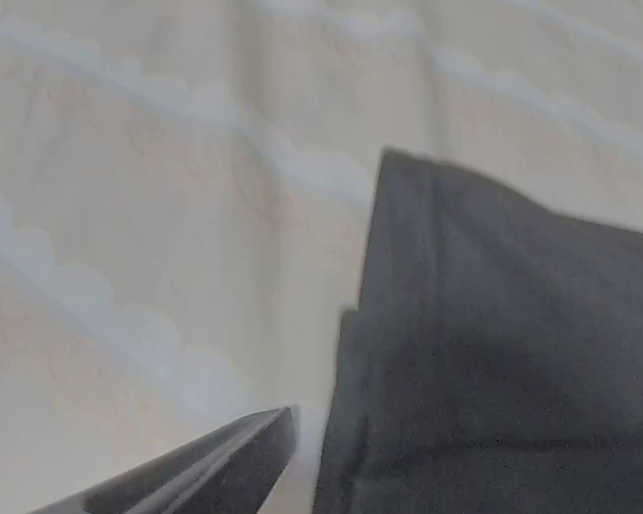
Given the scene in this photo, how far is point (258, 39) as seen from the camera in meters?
0.168

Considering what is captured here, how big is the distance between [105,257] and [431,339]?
0.105 metres

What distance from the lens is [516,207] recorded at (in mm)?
119

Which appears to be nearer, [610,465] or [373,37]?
[610,465]

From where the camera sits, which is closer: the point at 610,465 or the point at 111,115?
the point at 610,465

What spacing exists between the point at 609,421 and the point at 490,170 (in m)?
0.092

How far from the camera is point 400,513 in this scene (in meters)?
0.091

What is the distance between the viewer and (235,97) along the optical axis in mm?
153

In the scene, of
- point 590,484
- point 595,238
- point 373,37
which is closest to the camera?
point 590,484

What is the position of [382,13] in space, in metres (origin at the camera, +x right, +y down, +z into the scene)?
(0.022, -0.112, 0.170)

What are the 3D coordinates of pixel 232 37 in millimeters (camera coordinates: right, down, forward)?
(-43, -91, 167)

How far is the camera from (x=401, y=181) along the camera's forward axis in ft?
0.426

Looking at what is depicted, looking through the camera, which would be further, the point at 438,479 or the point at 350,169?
the point at 350,169

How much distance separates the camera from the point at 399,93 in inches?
5.89

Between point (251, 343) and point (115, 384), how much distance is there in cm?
4.2

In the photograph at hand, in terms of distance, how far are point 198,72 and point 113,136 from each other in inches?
1.62

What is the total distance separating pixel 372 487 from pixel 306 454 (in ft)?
0.061

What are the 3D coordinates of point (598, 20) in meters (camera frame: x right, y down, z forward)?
(0.147, -0.136, 0.168)

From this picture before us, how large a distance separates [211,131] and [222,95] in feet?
0.058

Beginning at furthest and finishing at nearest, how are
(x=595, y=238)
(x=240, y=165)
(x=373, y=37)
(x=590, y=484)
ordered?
(x=373, y=37) → (x=240, y=165) → (x=595, y=238) → (x=590, y=484)

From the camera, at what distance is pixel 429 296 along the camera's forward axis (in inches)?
4.35

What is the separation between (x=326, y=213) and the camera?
13.2cm

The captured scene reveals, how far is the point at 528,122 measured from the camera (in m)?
0.141
